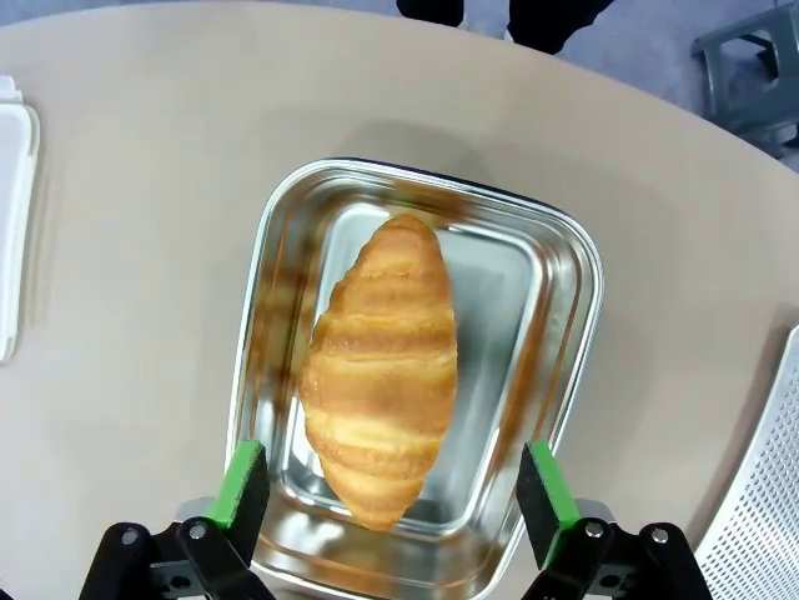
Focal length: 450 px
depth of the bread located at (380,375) Around 17.3 centimeters.
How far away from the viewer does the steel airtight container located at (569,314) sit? Approximately 16.7 centimeters.
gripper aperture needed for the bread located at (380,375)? Probably around 6.5 centimeters.
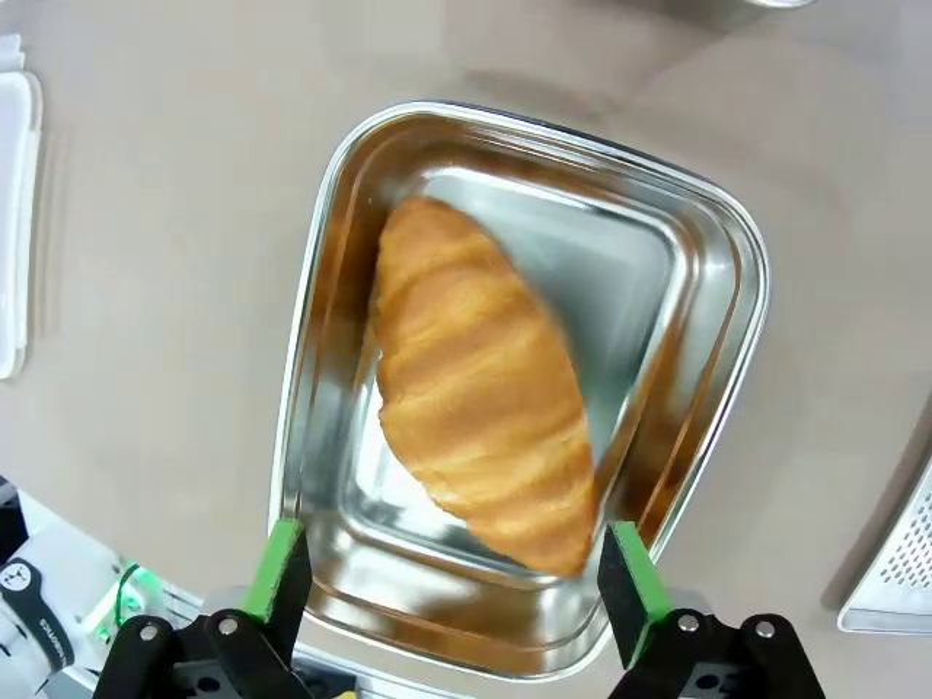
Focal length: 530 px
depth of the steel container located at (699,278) Around 16.5 centimeters.
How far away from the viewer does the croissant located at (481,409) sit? Approximately 15.9 centimeters.
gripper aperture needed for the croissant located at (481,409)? Probably around 6.6 centimeters.
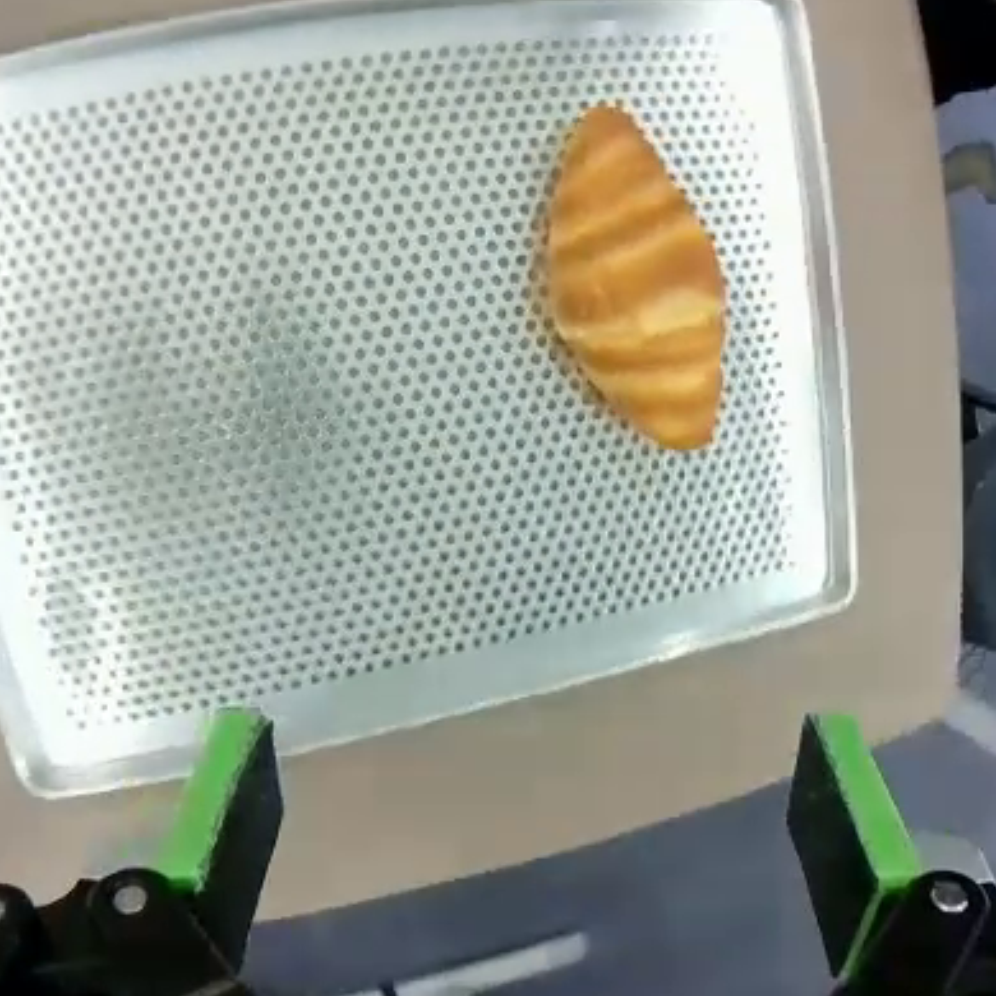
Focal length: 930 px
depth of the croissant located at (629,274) Around 34.8 centimeters.
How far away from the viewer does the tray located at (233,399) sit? Approximately 35.7 centimeters.
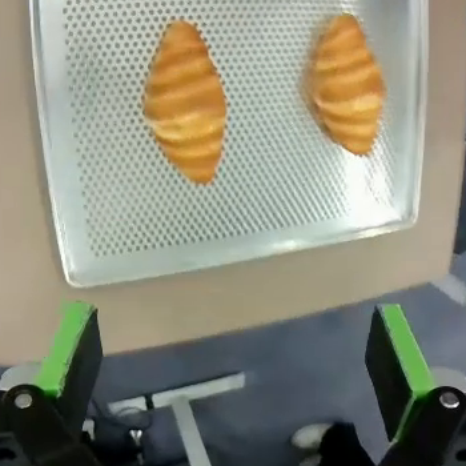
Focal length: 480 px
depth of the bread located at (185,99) Around 40.1 centimeters.
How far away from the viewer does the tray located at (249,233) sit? Approximately 50.5 centimeters.
